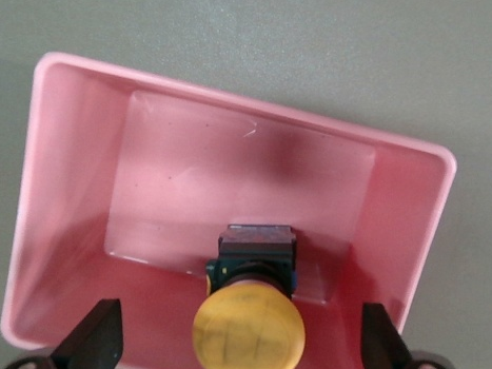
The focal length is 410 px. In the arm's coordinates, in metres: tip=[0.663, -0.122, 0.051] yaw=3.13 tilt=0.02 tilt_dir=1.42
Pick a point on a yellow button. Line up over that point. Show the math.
Yellow button: pixel (249, 336)
Where the gripper would land: (245, 312)
Offset right in the picture: about 0.003 m
Offset up in the picture: about 0.005 m (as if seen from straight overhead; perspective puts the point's pixel below the landing spot)
Picture right, in the arm's axes = (cos(yaw), sin(yaw)) = (cos(3.13), sin(3.13)) = (-1.000, 0.012)
Picture up, in the arm's axes = (-sin(yaw), cos(yaw)) = (-0.012, -1.000)
Move = offset right * picture right + offset up * picture up = 0.003 * (-1.000, 0.012) + 0.005 * (-0.012, -1.000) = (-0.003, -0.005) m
Target = tip + move = (0.663, -0.122) + (-0.003, -0.005) = (0.660, -0.127) m
Distance to move = sqrt((-0.003)^2 + (-0.005)^2) = 0.006 m
Lined up before moving (within 0.02 m)? 0.006 < 0.02, so yes
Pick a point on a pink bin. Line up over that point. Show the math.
Pink bin: pixel (249, 157)
Where the gripper would land: (245, 312)
Offset right in the picture: about -0.001 m
Offset up in the picture: about 0.056 m
Picture right, in the arm's axes = (cos(yaw), sin(yaw)) = (cos(3.13), sin(3.13)) = (-1.000, 0.012)
Picture up, in the arm's axes = (-sin(yaw), cos(yaw)) = (-0.012, -1.000)
Move = offset right * picture right + offset up * picture up = -0.001 * (-1.000, 0.012) + 0.056 * (-0.012, -1.000) = (0.000, -0.056) m
Target = tip + move = (0.663, -0.122) + (0.000, -0.056) = (0.663, -0.178) m
Distance to move = sqrt(0.000^2 + (-0.056)^2) = 0.056 m
Lined up before moving (within 0.02 m)? 0.056 >= 0.02, so no
